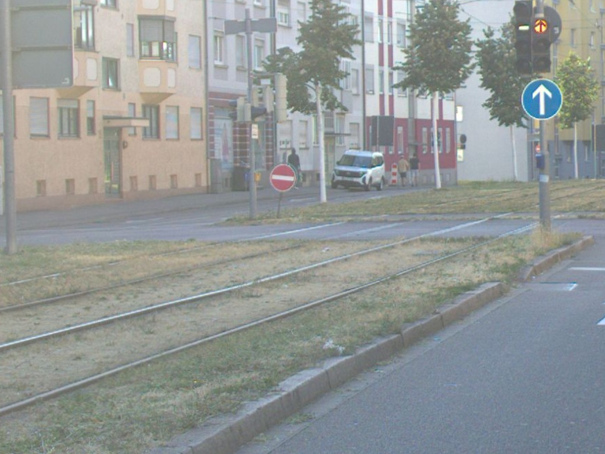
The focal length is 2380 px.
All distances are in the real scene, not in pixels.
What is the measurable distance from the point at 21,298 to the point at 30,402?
11.4m

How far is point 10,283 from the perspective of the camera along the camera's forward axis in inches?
1134

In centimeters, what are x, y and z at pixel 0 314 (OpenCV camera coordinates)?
(-297, 85, 2357)

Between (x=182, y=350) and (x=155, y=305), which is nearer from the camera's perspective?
(x=182, y=350)

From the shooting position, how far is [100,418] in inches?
512

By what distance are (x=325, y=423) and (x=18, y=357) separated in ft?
16.0

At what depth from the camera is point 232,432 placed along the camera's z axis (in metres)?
11.9

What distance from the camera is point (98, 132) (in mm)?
77838

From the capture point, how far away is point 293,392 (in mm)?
13817

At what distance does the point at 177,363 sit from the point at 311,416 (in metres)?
3.29

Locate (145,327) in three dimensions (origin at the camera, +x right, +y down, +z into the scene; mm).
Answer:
(-1358, 865, 20710)

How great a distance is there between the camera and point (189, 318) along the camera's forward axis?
2195 cm

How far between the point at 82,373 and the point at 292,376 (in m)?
2.53

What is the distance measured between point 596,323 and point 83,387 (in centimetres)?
717

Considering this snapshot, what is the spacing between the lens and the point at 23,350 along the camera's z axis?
18.4 m

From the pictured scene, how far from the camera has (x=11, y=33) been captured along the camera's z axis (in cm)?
3579

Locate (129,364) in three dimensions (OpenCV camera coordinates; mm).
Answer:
(-1228, 972, 17013)

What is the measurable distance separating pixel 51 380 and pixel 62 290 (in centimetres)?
1118

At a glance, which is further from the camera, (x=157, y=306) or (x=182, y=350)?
(x=157, y=306)

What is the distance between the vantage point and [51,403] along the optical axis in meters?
14.3
